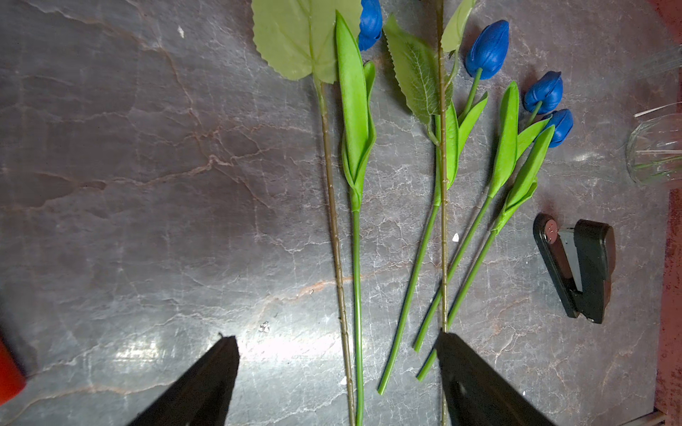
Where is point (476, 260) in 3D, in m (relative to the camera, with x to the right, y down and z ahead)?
(0.145, 0.048, 0.251)

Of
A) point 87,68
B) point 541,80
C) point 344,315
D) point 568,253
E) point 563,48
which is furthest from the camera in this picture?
point 563,48

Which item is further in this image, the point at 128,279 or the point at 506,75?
the point at 506,75

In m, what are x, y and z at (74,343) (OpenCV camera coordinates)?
(-0.138, 0.065, 0.125)

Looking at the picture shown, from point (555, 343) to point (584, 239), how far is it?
5.98 inches

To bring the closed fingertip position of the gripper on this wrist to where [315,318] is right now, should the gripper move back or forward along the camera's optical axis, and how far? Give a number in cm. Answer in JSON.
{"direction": "forward", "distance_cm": 8.4}

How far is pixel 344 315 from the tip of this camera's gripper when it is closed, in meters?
0.093

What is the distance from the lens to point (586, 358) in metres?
0.353

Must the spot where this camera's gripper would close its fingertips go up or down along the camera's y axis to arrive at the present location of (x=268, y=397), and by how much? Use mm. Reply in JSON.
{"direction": "down", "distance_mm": 70}

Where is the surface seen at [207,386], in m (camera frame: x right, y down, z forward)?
(-0.040, 0.051, 0.074)

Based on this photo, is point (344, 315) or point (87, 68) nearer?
point (87, 68)

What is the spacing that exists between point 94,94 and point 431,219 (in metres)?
0.242

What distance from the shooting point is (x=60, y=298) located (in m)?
0.123

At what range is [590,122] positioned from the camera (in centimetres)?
35.5

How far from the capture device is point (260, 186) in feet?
0.533

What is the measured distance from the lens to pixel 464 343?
8.6 centimetres

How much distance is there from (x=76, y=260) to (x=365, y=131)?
0.183 m

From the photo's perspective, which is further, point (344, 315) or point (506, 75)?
point (506, 75)

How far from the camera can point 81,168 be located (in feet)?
0.412

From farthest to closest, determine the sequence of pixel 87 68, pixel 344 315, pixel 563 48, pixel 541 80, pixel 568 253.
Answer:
pixel 563 48, pixel 568 253, pixel 541 80, pixel 344 315, pixel 87 68

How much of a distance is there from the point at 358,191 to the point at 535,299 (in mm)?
284

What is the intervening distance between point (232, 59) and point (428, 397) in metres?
0.307

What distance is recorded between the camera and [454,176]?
220 millimetres

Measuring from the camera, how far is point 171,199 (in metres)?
0.142

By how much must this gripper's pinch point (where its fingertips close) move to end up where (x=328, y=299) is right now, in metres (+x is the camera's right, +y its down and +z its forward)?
(-0.008, 0.013, 0.088)

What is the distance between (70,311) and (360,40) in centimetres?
23.3

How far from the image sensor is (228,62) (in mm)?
154
